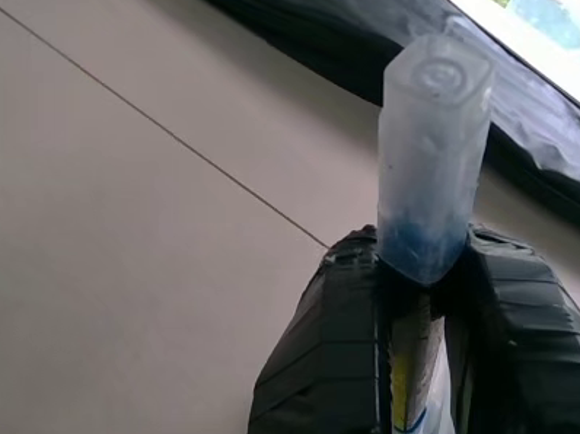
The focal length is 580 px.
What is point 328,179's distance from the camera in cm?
35.8

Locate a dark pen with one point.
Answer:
(430,159)

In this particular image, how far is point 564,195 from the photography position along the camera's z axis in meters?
0.360

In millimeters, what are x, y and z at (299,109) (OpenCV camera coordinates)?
(7, -73, 388)

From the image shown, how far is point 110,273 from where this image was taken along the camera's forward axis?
287 millimetres

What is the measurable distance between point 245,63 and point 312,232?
5.59 inches

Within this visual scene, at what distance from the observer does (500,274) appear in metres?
0.072

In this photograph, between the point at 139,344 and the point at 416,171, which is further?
the point at 139,344

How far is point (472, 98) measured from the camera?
0.217 ft

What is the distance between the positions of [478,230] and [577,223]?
0.335m

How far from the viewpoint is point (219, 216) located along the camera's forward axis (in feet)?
1.061

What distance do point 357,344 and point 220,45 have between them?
0.370m

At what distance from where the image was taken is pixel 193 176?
33.5 cm

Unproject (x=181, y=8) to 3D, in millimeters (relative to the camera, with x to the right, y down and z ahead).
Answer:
(-77, -151, 417)

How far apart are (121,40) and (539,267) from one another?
1.190 feet

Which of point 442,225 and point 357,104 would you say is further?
point 357,104

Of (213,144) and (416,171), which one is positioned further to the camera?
(213,144)

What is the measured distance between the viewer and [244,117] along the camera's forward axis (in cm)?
37.2
